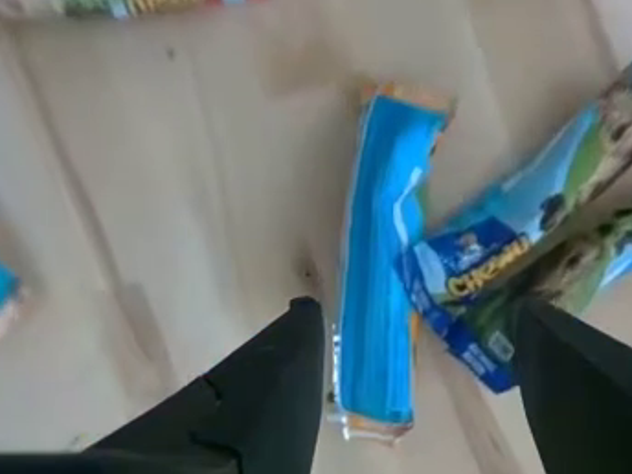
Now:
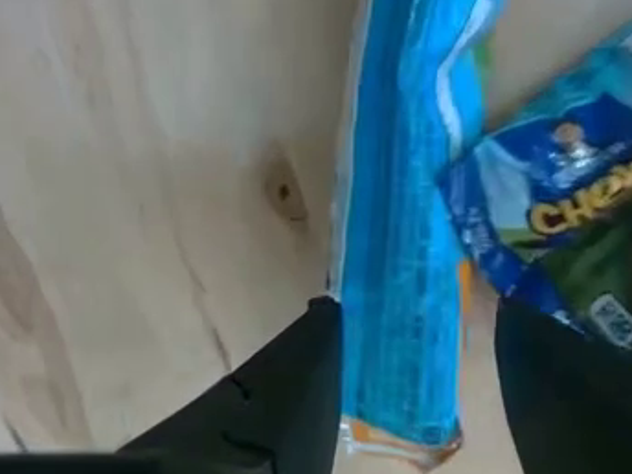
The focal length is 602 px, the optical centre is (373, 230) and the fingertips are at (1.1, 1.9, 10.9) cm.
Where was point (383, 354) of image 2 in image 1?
[366, 367]
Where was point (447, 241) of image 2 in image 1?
[401, 298]
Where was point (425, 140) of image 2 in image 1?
[387, 240]
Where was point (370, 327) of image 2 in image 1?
[358, 352]
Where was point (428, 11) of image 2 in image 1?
[387, 175]
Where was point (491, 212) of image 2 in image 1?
[426, 283]
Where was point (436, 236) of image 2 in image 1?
[394, 293]
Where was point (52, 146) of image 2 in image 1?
[175, 243]
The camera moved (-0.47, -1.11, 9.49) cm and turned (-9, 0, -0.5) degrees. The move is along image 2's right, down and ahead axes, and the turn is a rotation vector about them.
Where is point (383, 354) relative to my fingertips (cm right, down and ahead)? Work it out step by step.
Match in image 1: (366, 367)
Lens distortion: small
With the camera's turn undone = (366, 367) rotated by (9, 0, 0.5) degrees = (365, 270)
Shift in y = 270 - 354 = -84 px
Pixels from centre = 270 - 230 = 40 px
Depth = (focal length · move down - pixels from centre · move ahead) / shift = (602 · (-1.11) - 40 · 9.49) / (-84) = (-668.22 - 379.6) / (-84) = -1047.82 / (-84) = 12.5 cm
Right of the camera = (x - centre x) · depth / focal length = (383 - 373) · 12.5 / 602 = 0.2 cm
Down from the camera = (y - centre y) · depth / focal length = (354 - 230) · 12.5 / 602 = 2.6 cm
From the fingertips = (right, down, depth) - fingertips = (0.2, 2.6, 12.5) - (1.1, 1.9, 10.9) = (-0.9, 0.7, 1.6) cm
Between the fingers? maybe
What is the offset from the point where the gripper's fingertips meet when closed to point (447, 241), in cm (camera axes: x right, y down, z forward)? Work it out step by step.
Match in image 1: (401, 298)
Lens distortion: small
With the camera's turn undone = (401, 298) rotated by (9, 0, 0.5) degrees = (401, 203)
Shift in x = 401 - 447 = -46 px
Pixels from centre = 401 - 373 = 28 px
Depth = (focal length · move right - pixels from centre · move ahead) / shift = (602 · (-0.47) - 28 · 9.49) / (-46) = (-282.94 - 265.72) / (-46) = -548.66 / (-46) = 11.9 cm
Right of the camera = (x - centre x) · depth / focal length = (447 - 373) · 11.9 / 602 = 1.5 cm
Down from the camera = (y - centre y) · depth / focal length = (241 - 230) · 11.9 / 602 = 0.2 cm
From the fingertips = (right, down, depth) - fingertips = (1.5, 0.2, 11.9) - (1.1, 1.9, 10.9) = (0.4, -1.7, 1.0) cm
Between the fingers? maybe
